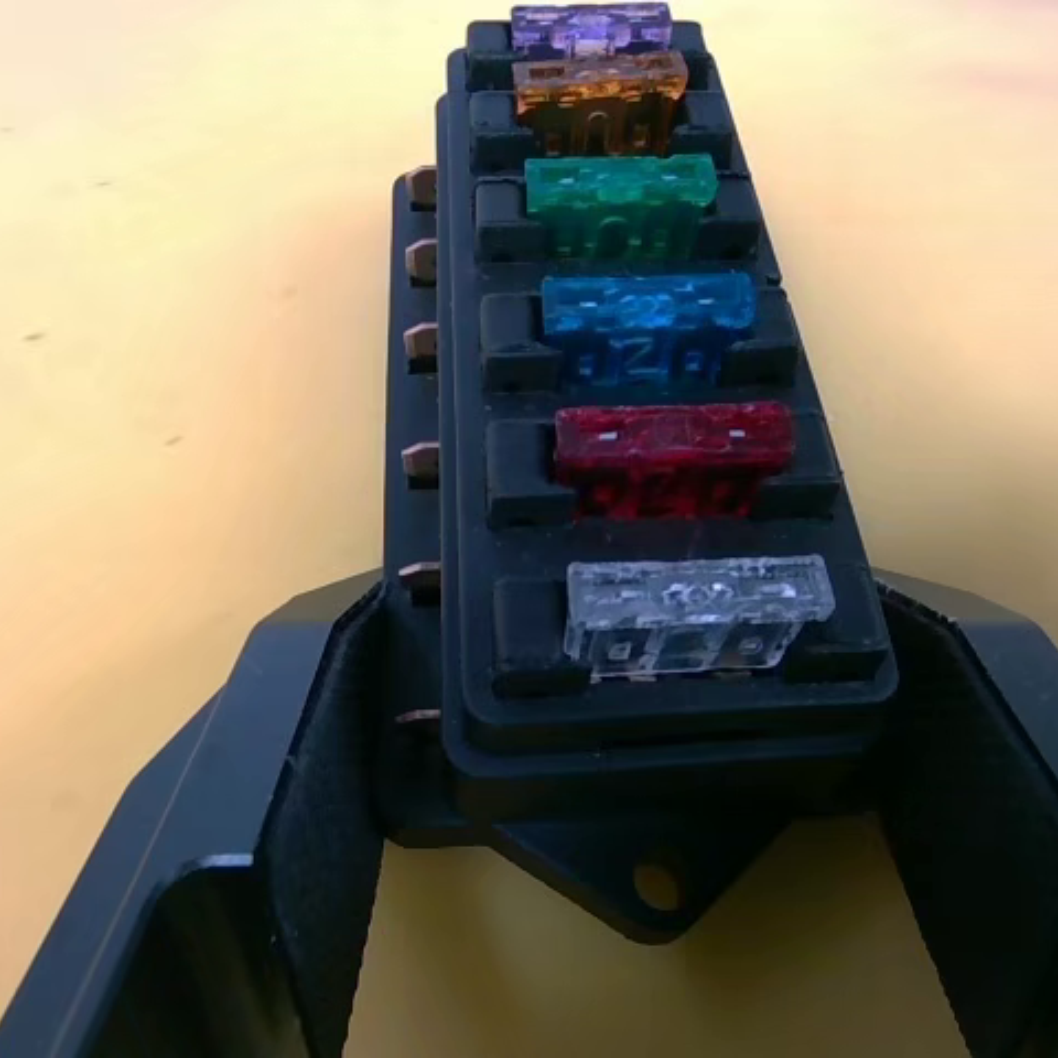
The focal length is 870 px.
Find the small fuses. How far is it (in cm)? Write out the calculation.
Location: (646, 329)
Edge pixels: (544, 334), (753, 328)
Size in pixels = √((753 − 544)² + (334 − 328)²) = 209 px
True size ≈ 2.2 cm
Distance = focal length × true size ÷ size in pixels = 870 × 2.2 ÷ 209 = 9.2 cm
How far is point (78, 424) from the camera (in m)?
0.122
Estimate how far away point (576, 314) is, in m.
0.091
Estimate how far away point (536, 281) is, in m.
0.104
